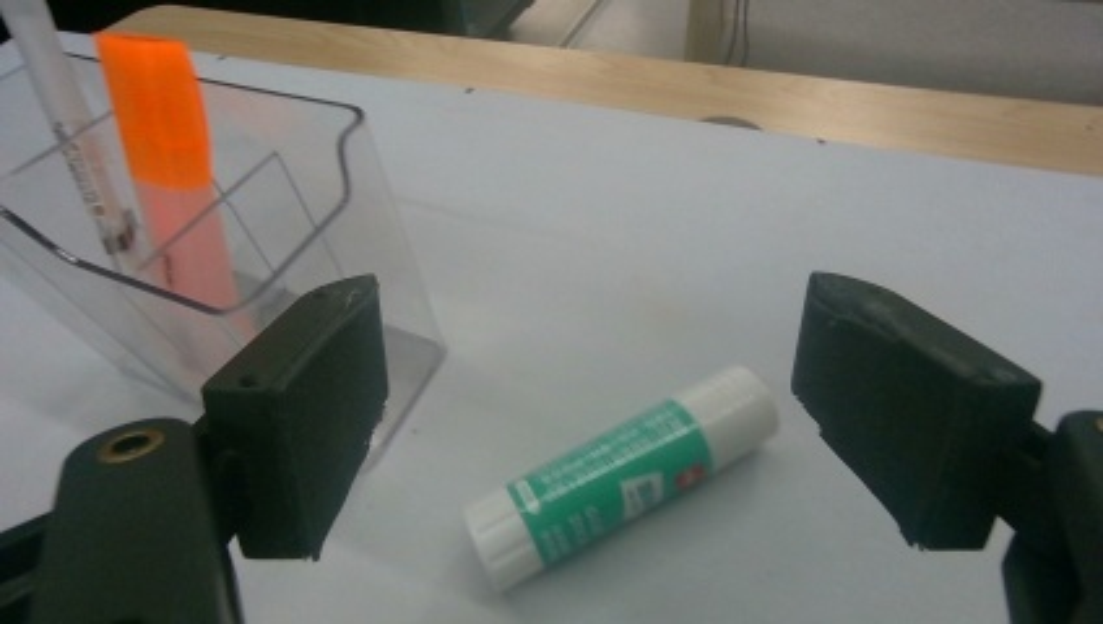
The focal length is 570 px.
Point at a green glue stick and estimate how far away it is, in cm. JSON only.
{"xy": [594, 487], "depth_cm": 15.9}
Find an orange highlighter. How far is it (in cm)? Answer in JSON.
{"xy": [146, 63], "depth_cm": 15.1}
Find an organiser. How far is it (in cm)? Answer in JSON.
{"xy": [300, 209], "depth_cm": 17.3}
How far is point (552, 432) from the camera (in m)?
0.197
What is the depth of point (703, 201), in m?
0.266
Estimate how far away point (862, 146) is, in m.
0.284
